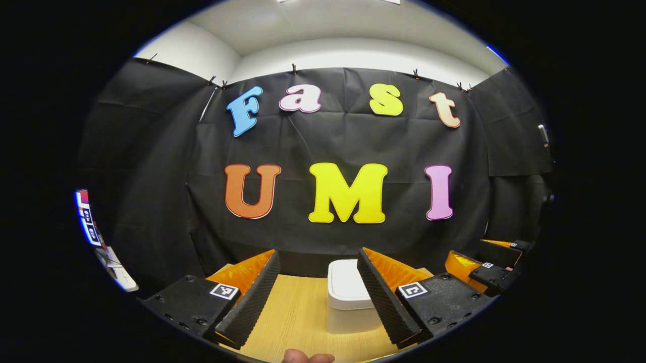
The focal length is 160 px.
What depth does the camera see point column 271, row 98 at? Looks like 0.807 m.
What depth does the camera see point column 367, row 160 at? Looks like 0.685 m.
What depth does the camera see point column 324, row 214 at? Looks like 0.677 m.
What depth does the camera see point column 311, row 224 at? Looks like 0.679 m.
